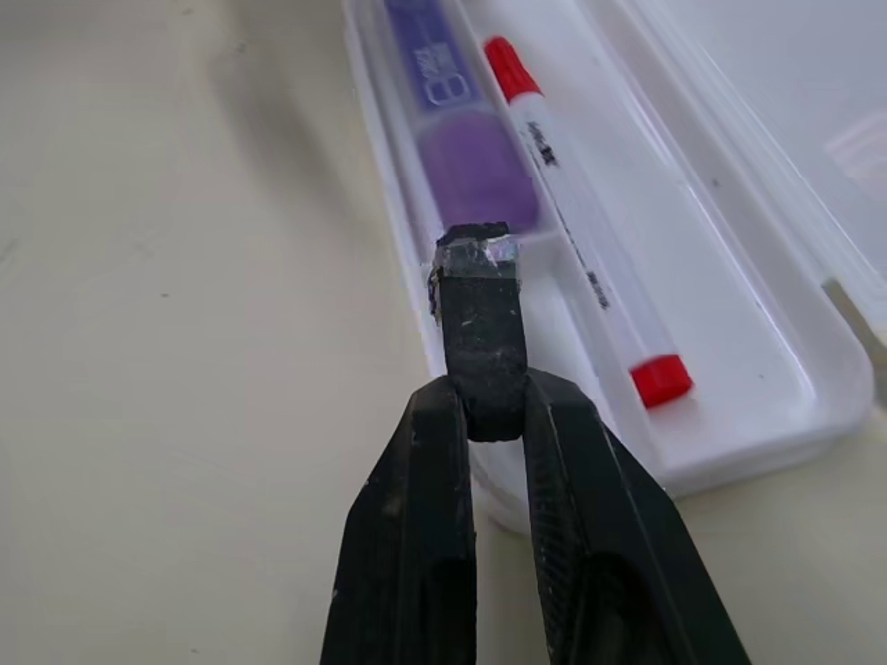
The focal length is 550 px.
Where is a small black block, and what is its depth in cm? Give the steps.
Pixel: (485, 326)
Endpoints: (469, 224), (488, 441)
Apparent span = √((488 − 469)² + (441 − 224)²) = 218 px
True span ≈ 4.2 cm
Distance from the camera = focal length × true span / apparent span = 550 × 4.2 / 218 = 10.6 cm
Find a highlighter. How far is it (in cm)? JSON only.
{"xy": [471, 154], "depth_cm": 15.5}
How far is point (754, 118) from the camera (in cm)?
14.7
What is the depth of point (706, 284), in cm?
13.6
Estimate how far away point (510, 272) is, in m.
0.102
